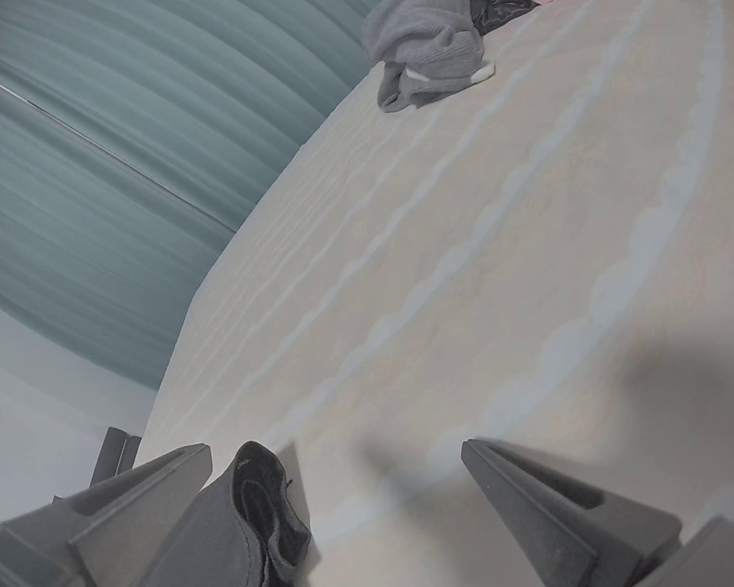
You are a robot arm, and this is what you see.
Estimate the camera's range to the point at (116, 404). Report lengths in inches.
Maybe 59.0 inches.
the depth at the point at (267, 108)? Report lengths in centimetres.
That's 114.1 centimetres.
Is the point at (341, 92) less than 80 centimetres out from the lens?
no
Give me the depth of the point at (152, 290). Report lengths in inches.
About 56.4 inches.
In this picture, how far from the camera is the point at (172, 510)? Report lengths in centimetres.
5.3 centimetres from the camera.
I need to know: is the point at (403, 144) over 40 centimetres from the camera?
no
